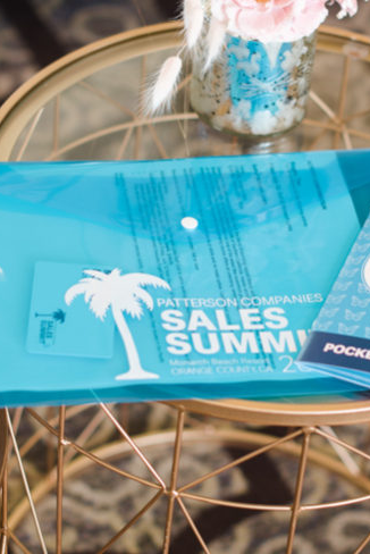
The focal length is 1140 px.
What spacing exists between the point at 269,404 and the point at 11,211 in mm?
257

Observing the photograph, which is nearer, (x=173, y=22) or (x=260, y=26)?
(x=260, y=26)

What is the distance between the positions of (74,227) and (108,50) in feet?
0.91

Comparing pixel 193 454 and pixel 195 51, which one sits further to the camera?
pixel 193 454

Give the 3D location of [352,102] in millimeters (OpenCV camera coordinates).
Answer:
(220, -229, 1493)

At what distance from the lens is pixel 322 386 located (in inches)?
30.4

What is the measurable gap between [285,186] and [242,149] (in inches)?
3.5

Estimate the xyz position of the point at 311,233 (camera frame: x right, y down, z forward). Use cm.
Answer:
(10, -3, 89)

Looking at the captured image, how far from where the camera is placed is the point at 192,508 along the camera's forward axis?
4.10ft

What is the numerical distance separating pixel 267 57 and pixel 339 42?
0.21 meters

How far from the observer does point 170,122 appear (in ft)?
3.45

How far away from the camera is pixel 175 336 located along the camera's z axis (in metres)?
0.79

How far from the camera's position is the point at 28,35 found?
1.82m

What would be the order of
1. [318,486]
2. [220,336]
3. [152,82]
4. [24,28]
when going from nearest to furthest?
[220,336]
[152,82]
[318,486]
[24,28]

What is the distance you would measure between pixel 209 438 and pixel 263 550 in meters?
0.16

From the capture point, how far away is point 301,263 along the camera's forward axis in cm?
86

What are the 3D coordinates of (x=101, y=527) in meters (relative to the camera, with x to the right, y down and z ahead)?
(-0.09, 0.27, 1.23)

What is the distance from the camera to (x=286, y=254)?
2.85 ft

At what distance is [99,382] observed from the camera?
0.75m

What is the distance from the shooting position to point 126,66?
1097 mm

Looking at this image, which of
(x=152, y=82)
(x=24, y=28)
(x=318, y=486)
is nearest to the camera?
(x=152, y=82)

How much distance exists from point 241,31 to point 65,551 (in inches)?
23.7

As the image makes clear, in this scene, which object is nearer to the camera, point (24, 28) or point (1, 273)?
point (1, 273)
